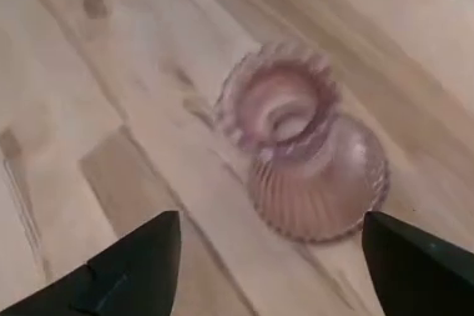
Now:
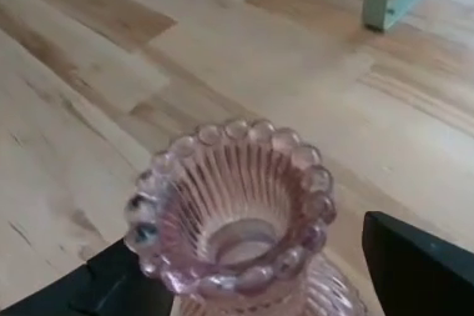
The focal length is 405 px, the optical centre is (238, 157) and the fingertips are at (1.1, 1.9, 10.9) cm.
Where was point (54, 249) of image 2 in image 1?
[164, 98]
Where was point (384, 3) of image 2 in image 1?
out of view
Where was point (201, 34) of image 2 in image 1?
out of view
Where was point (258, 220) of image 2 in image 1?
[296, 104]
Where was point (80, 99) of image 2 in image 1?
out of view
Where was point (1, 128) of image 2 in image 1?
out of view
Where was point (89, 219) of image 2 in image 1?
[188, 75]
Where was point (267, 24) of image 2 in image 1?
out of view
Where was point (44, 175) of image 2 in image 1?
[152, 36]
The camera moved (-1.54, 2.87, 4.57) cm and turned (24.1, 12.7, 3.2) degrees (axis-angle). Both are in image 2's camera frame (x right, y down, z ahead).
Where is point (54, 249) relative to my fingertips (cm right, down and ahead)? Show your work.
Match in image 1: (164, 98)
Lens distortion: small
With the camera's turn undone = (164, 98) rotated by (-24.1, -12.7, -3.2) degrees = (62, 282)
Disparity in y = 282 - 249 = 33 px
Pixels from centre = 282 - 157 = 125 px
Depth = (focal length * move down - pixels from centre * move ahead) / disparity = (405 * 2.87 - 125 * 4.57) / 33 = (1162.35 - 571.25) / 33 = 591.1 / 33 = 17.9 cm
Right of the camera = (x - centre x) * depth / focal length = (54 - 238) * 17.9 / 405 = -8.1 cm
Down from the camera = (y - centre y) * depth / focal length = (249 - 157) * 17.9 / 405 = 4.1 cm
Offset = (right, down, depth) - fingertips = (-8.1, 4.1, 17.9) - (1.1, 1.9, 10.9) = (-9.2, 2.2, 7.0) cm
Is that point where the fingertips would close? no
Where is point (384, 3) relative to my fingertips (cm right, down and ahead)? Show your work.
Match in image 1: out of view, so can't triangulate
Depth by eye: about 23.3 cm
Right of the camera = (x - centre x) * depth / focal length = (384 - 238) * 23.3 / 405 = 8.4 cm
Down from the camera = (y - centre y) * depth / focal length = (3 - 157) * 23.3 / 405 = -8.9 cm
Offset = (right, down, depth) - fingertips = (8.4, -8.9, 23.3) - (1.1, 1.9, 10.9) = (7.3, -10.8, 12.4) cm
Is that point where the fingertips would close? no
